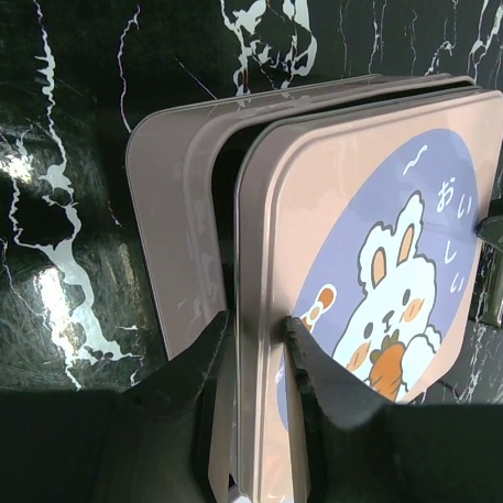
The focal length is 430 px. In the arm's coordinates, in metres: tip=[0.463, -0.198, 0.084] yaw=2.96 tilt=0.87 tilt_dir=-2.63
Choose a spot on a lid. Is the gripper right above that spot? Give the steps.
Lid: at (353, 220)
Spot straight below the gripper: (261, 323)
Error right in the image ≈ 0.037 m
Error up in the image ≈ 0.033 m
Image right, in the arm's axes = (cos(yaw), sin(yaw)) = (cos(2.96), sin(2.96)) = (-0.984, 0.181)
Image up, in the arm's axes = (-sin(yaw), cos(yaw)) = (-0.181, -0.984)
Move = error right · image right + error up · image up = 0.037 · (-0.984, 0.181) + 0.033 · (-0.181, -0.984) = (-0.042, -0.026) m
Target = tip + move = (0.463, -0.198) + (-0.042, -0.026) = (0.421, -0.224) m
Length of the move = √((-0.042)² + (-0.026)²) = 0.049 m
Lined up (within 0.02 m)? 0.049 ≥ 0.02, so no
